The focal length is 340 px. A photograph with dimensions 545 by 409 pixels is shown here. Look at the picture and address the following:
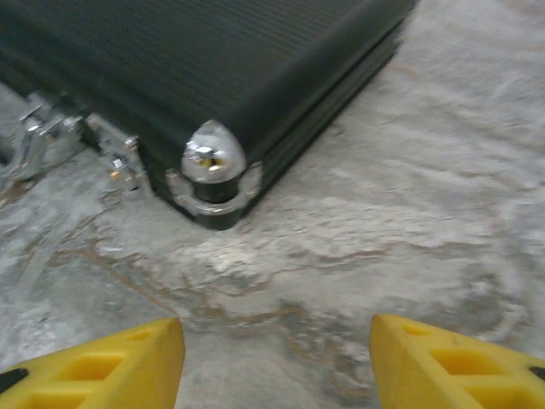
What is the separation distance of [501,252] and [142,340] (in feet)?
0.581

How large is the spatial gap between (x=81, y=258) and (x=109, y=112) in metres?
0.069

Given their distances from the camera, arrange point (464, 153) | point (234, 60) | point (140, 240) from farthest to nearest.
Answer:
1. point (464, 153)
2. point (140, 240)
3. point (234, 60)

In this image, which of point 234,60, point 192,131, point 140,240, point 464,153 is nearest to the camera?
point 192,131

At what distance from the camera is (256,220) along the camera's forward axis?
172 mm

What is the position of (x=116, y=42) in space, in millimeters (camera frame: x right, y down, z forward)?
(-65, -67, 139)

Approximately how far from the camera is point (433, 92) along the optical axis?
244 mm

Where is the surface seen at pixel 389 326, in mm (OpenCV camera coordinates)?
(28, 29, 81)

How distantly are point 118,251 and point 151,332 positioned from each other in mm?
87

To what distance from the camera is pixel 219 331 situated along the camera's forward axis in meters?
0.141

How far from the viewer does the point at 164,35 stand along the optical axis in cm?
14.5

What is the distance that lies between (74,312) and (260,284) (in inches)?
3.11

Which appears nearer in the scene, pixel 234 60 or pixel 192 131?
pixel 192 131

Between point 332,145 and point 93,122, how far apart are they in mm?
130

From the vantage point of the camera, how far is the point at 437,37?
0.288m

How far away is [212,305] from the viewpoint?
0.147m

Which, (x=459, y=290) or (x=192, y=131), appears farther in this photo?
(x=459, y=290)

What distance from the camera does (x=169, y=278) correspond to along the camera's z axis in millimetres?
152

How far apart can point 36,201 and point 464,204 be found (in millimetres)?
227

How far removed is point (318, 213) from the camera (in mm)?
178

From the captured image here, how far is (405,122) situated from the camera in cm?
22.3

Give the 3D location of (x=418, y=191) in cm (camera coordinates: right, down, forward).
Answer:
(8.3, -0.7, 19.1)

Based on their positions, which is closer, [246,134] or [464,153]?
[246,134]
